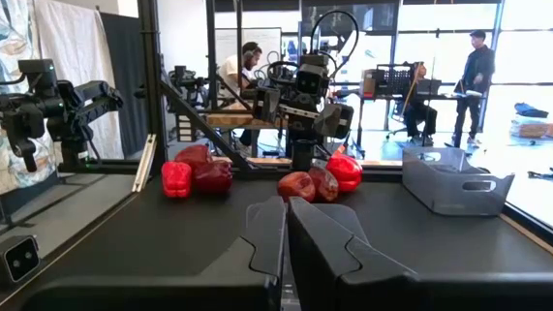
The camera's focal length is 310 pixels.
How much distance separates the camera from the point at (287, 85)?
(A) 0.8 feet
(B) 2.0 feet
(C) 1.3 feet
(B)
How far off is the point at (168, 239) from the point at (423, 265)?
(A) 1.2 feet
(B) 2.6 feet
(A)
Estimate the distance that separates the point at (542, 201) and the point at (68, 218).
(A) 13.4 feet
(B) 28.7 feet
(A)
